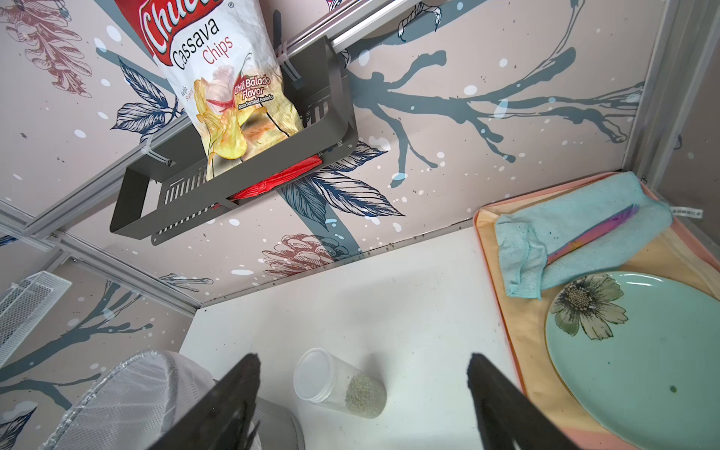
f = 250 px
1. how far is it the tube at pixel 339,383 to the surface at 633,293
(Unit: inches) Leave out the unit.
16.2
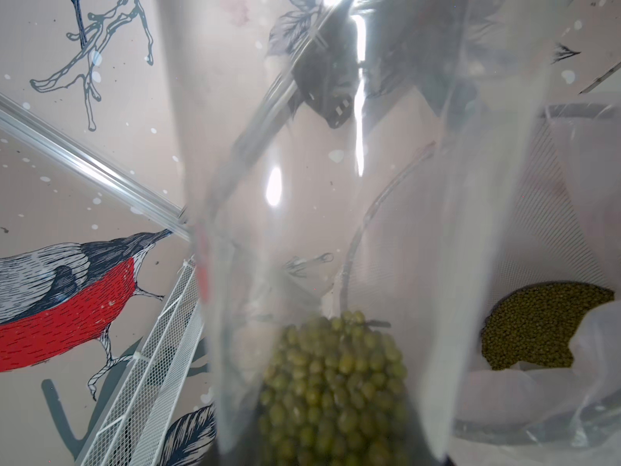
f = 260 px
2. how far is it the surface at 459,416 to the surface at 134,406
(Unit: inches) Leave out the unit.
15.7
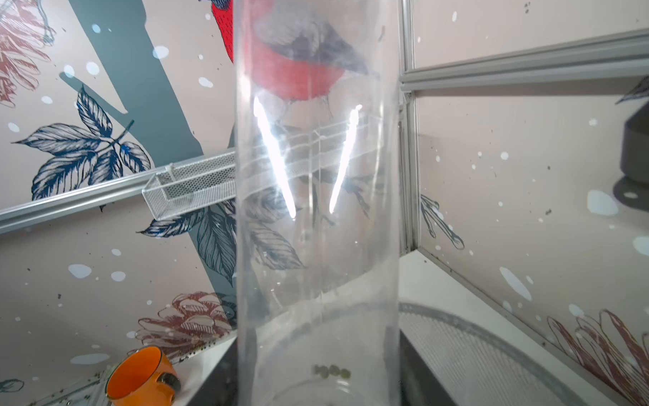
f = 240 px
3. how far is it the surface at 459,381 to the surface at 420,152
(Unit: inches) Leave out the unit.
19.4
